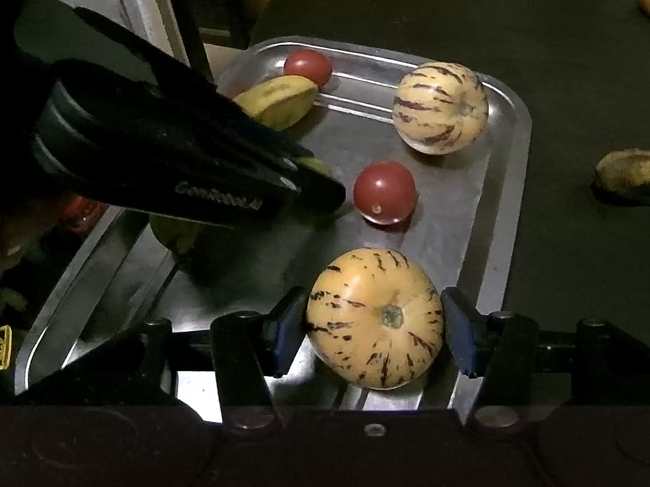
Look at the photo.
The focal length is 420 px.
- Taking x as the pixel column, increasing rightward, which object would argmax over x return: the yellow fruit at pixel 275,103 or the red tomato at pixel 384,193?
- The red tomato
- Placing cropped thumbnails of the yellow fruit at pixel 275,103 and the red tomato at pixel 384,193 side by side in their original left-to-right order, which would be at the right end, the yellow fruit at pixel 275,103 or the red tomato at pixel 384,193?
- The red tomato
- If a scanner read this picture from top to bottom, which of the red tomato at pixel 384,193 or the yellow fruit at pixel 275,103 would get scanned last?
- The red tomato
- To tow the metal tray at pixel 124,276 toward the nearer side edge of the picture, do you pull it left?
- Yes
